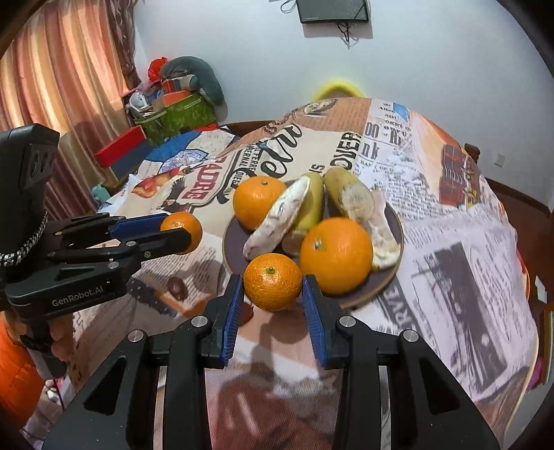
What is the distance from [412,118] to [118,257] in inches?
24.28

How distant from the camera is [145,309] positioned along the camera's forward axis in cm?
18.9

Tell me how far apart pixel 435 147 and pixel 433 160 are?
0.231ft

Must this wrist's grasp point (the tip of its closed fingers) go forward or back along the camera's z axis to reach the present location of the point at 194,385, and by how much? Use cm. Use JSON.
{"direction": "back", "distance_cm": 8.4}

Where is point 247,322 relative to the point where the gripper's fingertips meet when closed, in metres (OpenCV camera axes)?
(-0.022, 0.044, 0.044)

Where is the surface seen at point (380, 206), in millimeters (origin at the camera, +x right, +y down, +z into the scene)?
(119, -25, 210)

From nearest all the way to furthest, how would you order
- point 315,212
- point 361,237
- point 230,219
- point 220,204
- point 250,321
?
1. point 361,237
2. point 250,321
3. point 315,212
4. point 230,219
5. point 220,204

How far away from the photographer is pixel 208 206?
0.285 m

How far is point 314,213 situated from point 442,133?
47.3cm

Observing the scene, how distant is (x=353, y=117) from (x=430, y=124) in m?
0.222

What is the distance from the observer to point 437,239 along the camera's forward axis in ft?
0.623

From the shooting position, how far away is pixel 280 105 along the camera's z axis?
132.4 centimetres

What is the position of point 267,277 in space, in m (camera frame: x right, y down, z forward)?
(-0.001, 0.024, 0.107)

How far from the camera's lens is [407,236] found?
0.199 metres

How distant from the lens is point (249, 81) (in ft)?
4.124

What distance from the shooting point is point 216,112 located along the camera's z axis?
154.4cm

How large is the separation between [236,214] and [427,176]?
0.314 m

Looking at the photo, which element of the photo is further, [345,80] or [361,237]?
[345,80]

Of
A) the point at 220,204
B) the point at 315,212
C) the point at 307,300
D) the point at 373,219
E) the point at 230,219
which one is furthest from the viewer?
the point at 220,204

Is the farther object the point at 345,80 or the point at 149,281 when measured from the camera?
the point at 345,80

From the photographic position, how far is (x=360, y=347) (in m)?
0.060

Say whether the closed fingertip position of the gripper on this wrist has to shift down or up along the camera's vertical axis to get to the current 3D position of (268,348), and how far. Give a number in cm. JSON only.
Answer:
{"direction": "down", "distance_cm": 5.8}

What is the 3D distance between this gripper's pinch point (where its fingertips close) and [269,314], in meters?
0.059

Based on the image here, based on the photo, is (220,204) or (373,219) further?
(220,204)

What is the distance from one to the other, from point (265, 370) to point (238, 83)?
5.447 ft

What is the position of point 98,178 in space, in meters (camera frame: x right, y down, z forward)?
(-1.350, -0.400, 1.240)

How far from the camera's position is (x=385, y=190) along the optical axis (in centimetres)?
28.0
